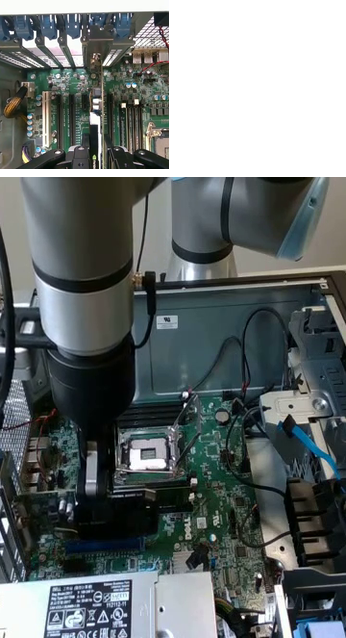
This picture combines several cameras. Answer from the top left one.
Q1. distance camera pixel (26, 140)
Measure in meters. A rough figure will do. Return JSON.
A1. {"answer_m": 0.22}

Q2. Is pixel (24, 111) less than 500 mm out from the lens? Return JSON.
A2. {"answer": true}

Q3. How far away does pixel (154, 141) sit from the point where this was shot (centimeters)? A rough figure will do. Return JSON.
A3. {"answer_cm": 22}

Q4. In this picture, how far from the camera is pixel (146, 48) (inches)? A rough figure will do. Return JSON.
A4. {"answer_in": 8}

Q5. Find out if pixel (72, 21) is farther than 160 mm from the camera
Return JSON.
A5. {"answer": false}

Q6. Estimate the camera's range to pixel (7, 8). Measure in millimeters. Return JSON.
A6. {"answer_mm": 82}

